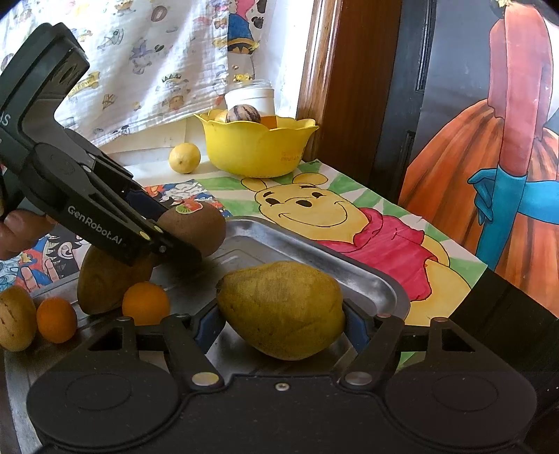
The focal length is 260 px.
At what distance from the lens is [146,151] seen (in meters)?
0.44

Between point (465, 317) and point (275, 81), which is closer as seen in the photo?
point (465, 317)

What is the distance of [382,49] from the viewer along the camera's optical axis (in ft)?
1.51

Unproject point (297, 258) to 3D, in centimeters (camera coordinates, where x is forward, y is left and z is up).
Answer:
(23.6, -1.3, -1.6)

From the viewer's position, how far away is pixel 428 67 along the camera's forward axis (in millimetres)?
440

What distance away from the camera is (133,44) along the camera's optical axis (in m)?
0.29

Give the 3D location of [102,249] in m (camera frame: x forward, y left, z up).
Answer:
(0.111, 0.092, -0.004)

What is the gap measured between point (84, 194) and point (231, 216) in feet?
0.68

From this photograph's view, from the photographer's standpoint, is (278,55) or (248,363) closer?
(248,363)

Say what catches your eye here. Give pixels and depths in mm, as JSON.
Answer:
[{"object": "pear", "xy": [281, 308], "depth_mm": 110}]

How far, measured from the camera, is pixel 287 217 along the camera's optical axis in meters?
0.33

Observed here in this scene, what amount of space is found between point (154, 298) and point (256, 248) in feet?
0.40

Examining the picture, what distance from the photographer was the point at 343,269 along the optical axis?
0.691ft

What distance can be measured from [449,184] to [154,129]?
0.63 meters

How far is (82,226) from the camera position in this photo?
0.327 feet

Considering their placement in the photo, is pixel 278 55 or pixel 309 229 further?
pixel 278 55

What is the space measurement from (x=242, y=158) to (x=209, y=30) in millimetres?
279

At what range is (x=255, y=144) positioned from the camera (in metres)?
0.36
